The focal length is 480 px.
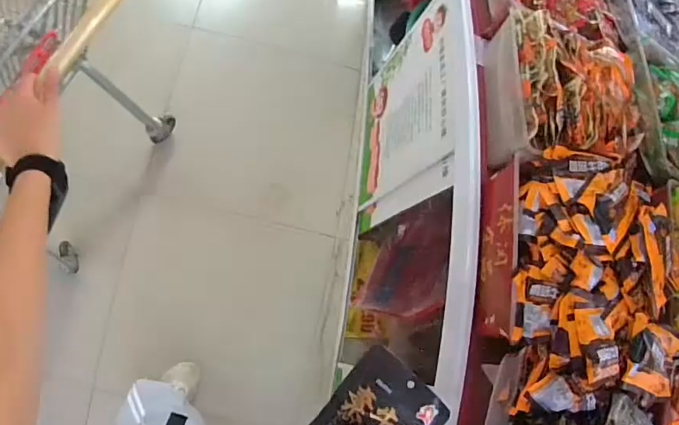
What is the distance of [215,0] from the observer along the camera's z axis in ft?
4.770

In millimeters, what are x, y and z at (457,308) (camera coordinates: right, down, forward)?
(201, 155, 773)

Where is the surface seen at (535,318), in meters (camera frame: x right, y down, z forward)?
(0.295, 0.149, 0.651)

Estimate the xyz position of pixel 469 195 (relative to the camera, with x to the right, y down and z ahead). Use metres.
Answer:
(0.227, -0.030, 0.809)

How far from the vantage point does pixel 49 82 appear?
435 mm

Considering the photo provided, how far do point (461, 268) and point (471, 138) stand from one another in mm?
235

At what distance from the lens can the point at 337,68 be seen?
5.204 feet

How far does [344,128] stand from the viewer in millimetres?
1563

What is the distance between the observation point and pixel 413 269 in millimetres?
1371

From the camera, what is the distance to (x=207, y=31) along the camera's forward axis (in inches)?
56.38

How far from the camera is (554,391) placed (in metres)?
0.584

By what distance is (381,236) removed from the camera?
4.656ft

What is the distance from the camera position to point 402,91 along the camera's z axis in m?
1.229
